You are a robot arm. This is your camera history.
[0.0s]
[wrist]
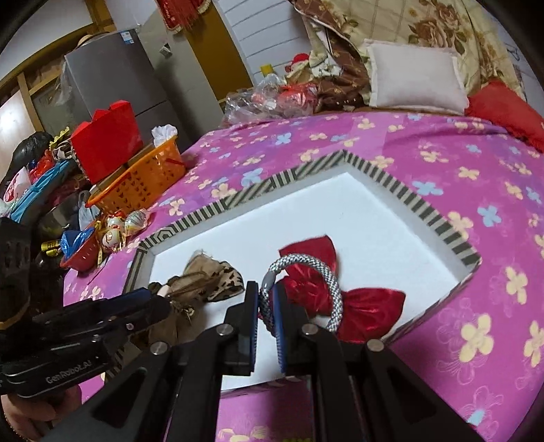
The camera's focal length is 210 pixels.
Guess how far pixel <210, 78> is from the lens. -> 1.168 m
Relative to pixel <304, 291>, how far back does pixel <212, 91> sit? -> 1.114 m
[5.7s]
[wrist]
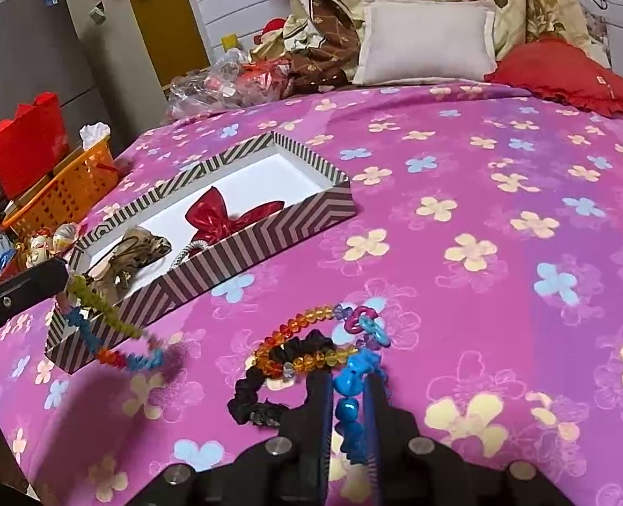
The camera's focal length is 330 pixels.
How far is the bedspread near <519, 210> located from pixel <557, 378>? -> 0.168 m
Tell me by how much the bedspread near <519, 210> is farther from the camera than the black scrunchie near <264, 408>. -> 0.090 m
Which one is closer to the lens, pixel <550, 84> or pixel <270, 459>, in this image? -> pixel <270, 459>
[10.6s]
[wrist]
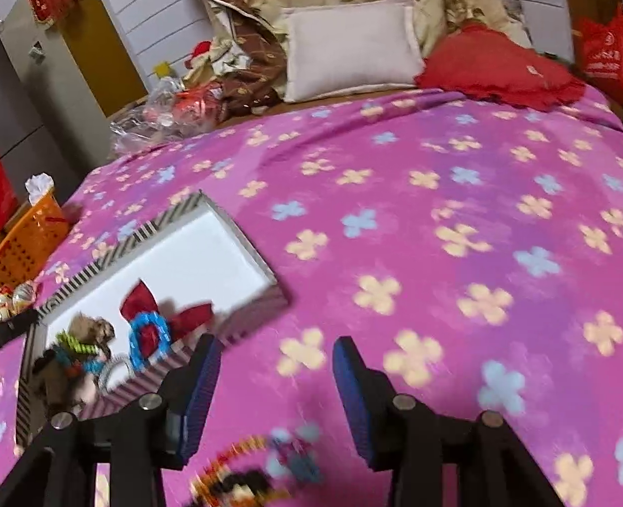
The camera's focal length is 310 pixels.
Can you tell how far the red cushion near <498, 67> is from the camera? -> 0.466 m
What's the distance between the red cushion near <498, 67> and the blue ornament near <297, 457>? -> 0.726 m
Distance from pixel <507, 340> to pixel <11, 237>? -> 0.806 m
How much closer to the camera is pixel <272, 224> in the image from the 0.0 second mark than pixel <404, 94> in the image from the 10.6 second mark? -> 0.261 m
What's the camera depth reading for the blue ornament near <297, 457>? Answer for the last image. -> 0.167 m
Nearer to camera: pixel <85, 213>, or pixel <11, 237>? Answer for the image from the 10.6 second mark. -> pixel <11, 237>
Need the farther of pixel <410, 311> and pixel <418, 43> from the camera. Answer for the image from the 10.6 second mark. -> pixel <418, 43>
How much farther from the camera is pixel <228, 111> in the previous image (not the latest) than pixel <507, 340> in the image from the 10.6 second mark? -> 0.701 m
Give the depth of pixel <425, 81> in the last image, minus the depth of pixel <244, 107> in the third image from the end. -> -0.171 m
